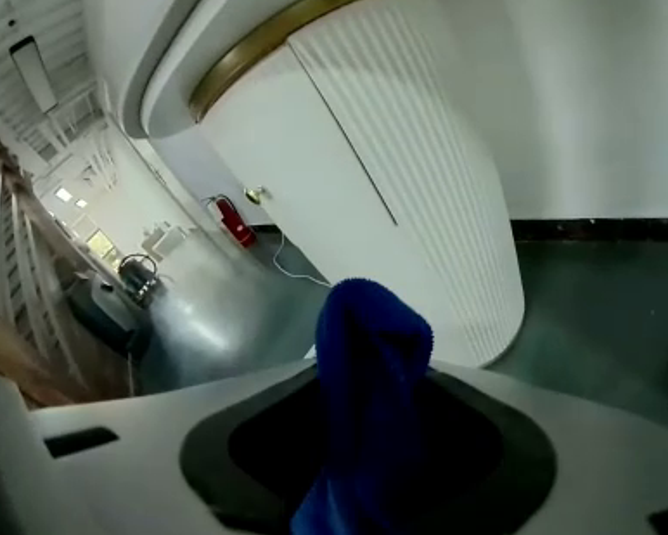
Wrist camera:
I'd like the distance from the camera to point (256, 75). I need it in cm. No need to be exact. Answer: Close to 20 cm.
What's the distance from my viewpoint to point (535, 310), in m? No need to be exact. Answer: Its depth is about 0.56 m.
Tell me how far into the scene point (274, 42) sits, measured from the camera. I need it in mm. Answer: I'd estimate 175 mm.
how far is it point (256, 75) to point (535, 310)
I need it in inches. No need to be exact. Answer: 29 in or so.
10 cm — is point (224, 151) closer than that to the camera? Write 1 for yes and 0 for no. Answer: 0
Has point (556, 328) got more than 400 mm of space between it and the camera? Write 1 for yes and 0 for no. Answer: 1
